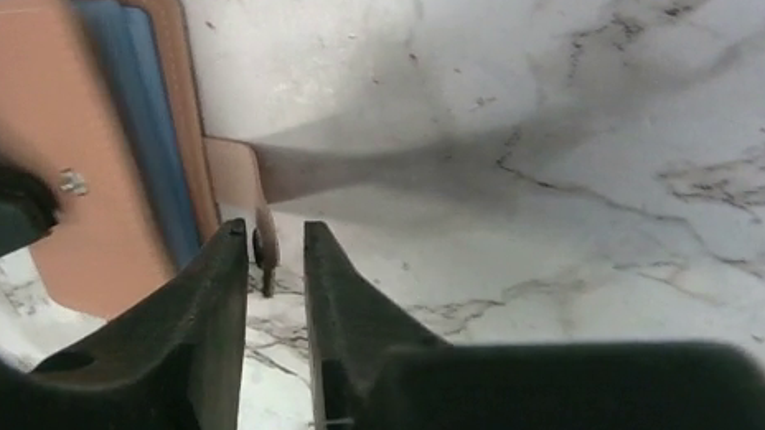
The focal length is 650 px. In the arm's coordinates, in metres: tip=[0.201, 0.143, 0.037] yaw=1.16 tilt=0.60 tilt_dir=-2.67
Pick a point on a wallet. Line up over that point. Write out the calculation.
Wallet: pixel (76, 81)
Where the gripper would land: (325, 182)
Offset right in the image ≈ -0.054 m
Offset up in the image ≈ 0.029 m
Image right, in the arm's axes = (cos(yaw), sin(yaw)) = (cos(1.16), sin(1.16)) = (0.399, 0.917)
Image up, in the arm's axes = (-sin(yaw), cos(yaw)) = (-0.917, 0.399)
Move = offset right · image right + offset up · image up = -0.054 · (0.399, 0.917) + 0.029 · (-0.917, 0.399) = (-0.048, -0.038) m
New position = tip + move = (0.201, 0.143) + (-0.048, -0.038) = (0.153, 0.105) m
Length of the move = √((-0.048)² + (-0.038)²) = 0.061 m
Lined up already (within 0.02 m)? 0.061 ≥ 0.02, so no
